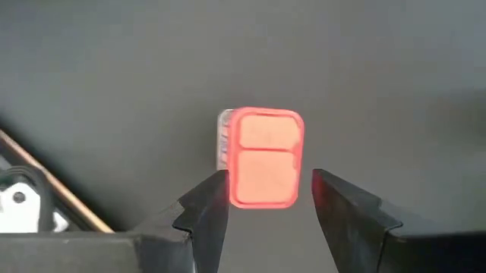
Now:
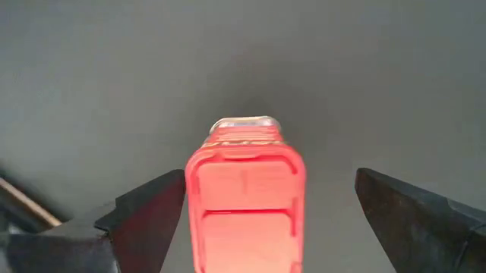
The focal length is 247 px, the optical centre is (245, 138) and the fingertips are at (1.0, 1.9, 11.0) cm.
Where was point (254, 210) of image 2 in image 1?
[271, 149]
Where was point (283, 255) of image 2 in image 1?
[288, 180]
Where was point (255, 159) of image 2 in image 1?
[276, 115]
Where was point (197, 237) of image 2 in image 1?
[233, 167]
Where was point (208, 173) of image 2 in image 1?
[246, 122]
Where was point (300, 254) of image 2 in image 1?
[297, 181]
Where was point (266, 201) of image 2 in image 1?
[279, 143]
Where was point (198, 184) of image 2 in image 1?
[239, 130]
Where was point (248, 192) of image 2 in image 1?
[269, 137]
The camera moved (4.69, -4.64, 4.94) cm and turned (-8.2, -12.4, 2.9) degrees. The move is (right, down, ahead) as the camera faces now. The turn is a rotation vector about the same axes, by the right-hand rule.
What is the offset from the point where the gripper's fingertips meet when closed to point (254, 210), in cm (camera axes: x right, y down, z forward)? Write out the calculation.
Same point in image 1: (271, 149)
Lens distortion: small
Corrected for the turn = (271, 149) rotated by (8.2, 12.4, -2.9) degrees = (327, 110)
Parallax in y = 110 − 210 = -100 px
Pixels from centre = 110 − 138 = -28 px
Depth = (focal length × move down − pixels from centre × move ahead) / parallax = (247 × (-4.64) − (-28) × 4.94) / (-100) = (-1146.08 − (-138.32)) / (-100) = -1007.76 / (-100) = 10.1 cm
Right of the camera = (x − centre x) × depth / focal length = (254 − 245) × 10.1 / 247 = 0.4 cm
Down from the camera = (y − centre y) × depth / focal length = (210 − 138) × 10.1 / 247 = 2.9 cm
Offset = (right, down, depth) − fingertips = (0.4, 2.9, 10.1) − (1.0, 1.9, 11.0) = (-0.6, 1.0, -0.9) cm
Between the fingers? yes
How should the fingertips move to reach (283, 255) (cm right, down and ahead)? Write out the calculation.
Same point in image 1: (288, 180)
Lens distortion: small
Corrected for the turn = (288, 180) rotated by (8.2, 12.4, -2.9) degrees = (347, 142)
Parallax in y = 142 − 255 = -113 px
Pixels from centre = 142 − 138 = 4 px
Depth = (focal length × move down − pixels from centre × move ahead) / parallax = (247 × (-4.64) − 4 × 4.94) / (-113) = (-1146.08 − 19.76) / (-113) = -1165.84 / (-113) = 10.3 cm
Right of the camera = (x − centre x) × depth / focal length = (283 − 245) × 10.3 / 247 = 1.6 cm
Down from the camera = (y − centre y) × depth / focal length = (255 − 138) × 10.3 / 247 = 4.9 cm
Offset = (right, down, depth) − fingertips = (1.6, 4.9, 10.3) − (1.0, 1.9, 11.0) = (0.6, 3.0, -0.7) cm
Between the fingers? no
